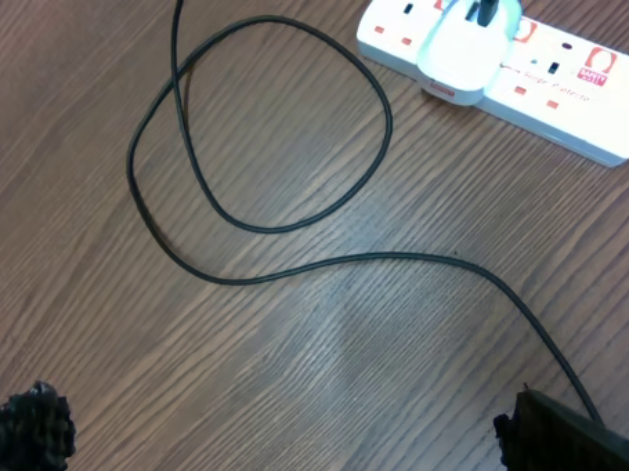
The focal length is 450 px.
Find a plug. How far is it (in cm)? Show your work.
Position in the image: (463, 53)
Opposite edges: (436, 26), (502, 61)
Size in pixels = √((502 - 436)² + (61 - 26)²) = 75 px
Real size ≈ 4.9 cm
Distance = focal length · real size / size in pixels = 450 · 4.9 / 75 = 29.4 cm
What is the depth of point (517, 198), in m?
0.32
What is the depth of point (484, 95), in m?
0.31
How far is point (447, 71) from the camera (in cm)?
29.2
